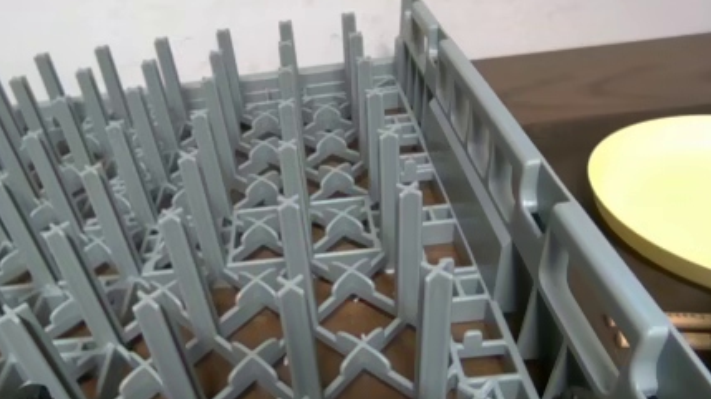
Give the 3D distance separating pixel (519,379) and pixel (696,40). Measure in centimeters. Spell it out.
fifty-two centimetres
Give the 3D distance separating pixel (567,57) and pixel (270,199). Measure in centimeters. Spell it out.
thirty-nine centimetres
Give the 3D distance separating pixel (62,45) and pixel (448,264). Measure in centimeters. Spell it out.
forty-eight centimetres
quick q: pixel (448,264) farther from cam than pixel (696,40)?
nope
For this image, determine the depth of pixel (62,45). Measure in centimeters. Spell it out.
fifty-four centimetres
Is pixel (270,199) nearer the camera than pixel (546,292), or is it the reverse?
pixel (546,292)
